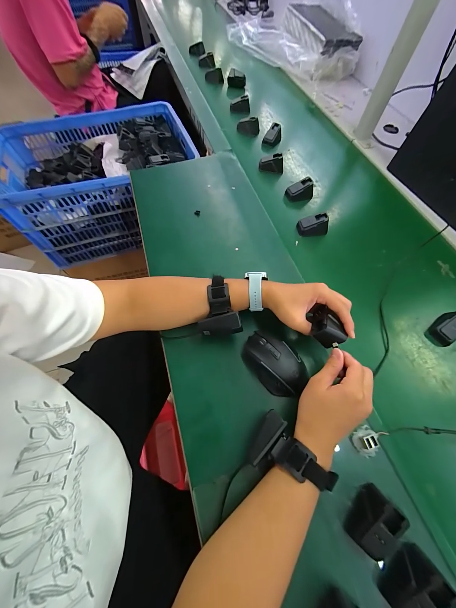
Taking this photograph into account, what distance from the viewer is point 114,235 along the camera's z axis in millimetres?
805

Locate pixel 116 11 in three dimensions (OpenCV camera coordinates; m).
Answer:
(-0.409, -1.080, 0.837)

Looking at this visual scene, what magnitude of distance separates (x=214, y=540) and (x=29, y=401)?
0.26 m

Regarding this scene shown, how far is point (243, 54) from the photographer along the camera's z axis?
3.391 feet

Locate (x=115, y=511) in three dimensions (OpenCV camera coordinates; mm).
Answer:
(-158, 293, 332)

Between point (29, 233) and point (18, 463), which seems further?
point (29, 233)

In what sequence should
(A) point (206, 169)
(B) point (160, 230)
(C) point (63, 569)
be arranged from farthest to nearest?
(A) point (206, 169)
(B) point (160, 230)
(C) point (63, 569)

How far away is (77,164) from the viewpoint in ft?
2.60

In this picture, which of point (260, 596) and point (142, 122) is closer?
point (260, 596)

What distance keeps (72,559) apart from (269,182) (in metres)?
0.79

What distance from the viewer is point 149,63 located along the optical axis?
97.2 centimetres

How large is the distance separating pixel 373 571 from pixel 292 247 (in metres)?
0.51

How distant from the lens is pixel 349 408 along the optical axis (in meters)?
0.27

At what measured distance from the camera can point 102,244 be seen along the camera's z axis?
82.9 cm

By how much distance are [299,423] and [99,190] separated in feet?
2.52

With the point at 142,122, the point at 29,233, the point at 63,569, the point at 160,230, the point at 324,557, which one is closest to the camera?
the point at 63,569

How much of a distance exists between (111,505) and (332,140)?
1.08 metres

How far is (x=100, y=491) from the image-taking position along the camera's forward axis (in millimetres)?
323

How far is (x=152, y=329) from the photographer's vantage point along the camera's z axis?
40.1cm

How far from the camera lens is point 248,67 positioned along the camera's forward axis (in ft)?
3.38

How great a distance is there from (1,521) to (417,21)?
1.13 metres

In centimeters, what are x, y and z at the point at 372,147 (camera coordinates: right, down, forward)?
(46.1, -49.8, 69.4)
